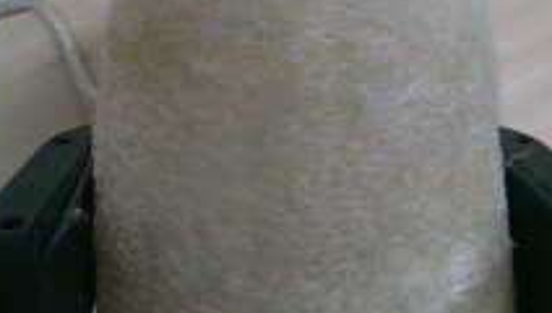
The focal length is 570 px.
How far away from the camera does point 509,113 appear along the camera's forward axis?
0.17 meters

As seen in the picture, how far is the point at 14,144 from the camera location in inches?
4.57

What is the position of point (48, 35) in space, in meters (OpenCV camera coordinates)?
(-0.048, -0.025, 0.113)

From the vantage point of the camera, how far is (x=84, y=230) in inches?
3.02

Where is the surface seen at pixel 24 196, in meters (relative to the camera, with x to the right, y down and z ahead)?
(-0.033, 0.005, 0.072)

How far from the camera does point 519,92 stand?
169 millimetres

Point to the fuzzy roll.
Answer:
(303, 204)

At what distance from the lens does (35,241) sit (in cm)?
6.5

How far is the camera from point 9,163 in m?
0.12

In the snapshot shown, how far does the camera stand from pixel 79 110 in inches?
4.72

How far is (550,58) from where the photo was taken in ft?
0.56
